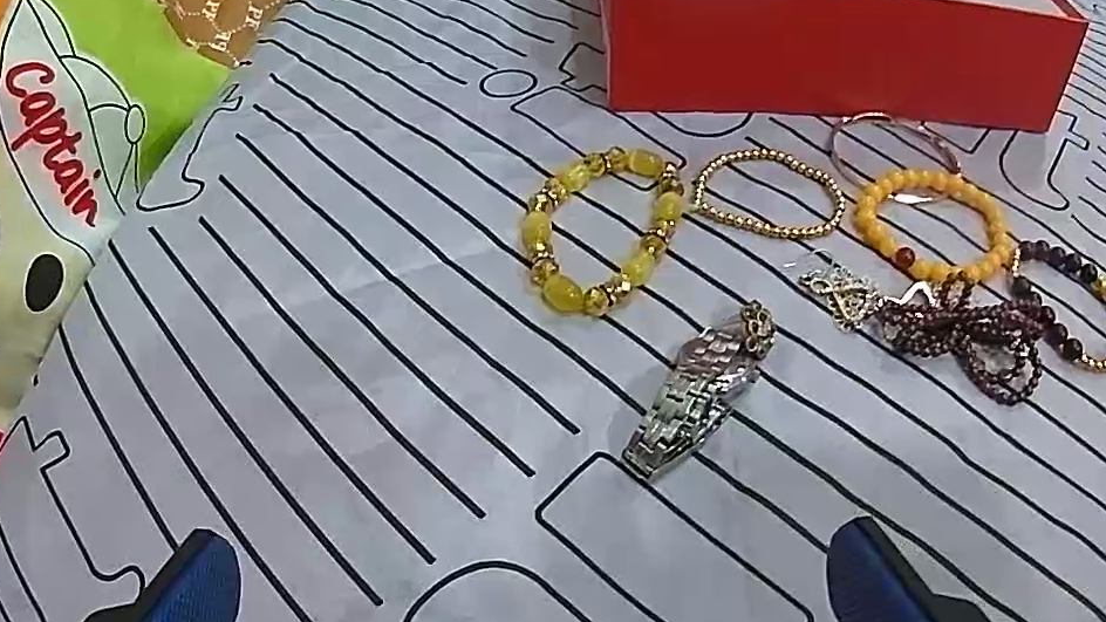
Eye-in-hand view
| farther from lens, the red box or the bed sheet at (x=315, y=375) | The red box |
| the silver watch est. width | 2 cm |
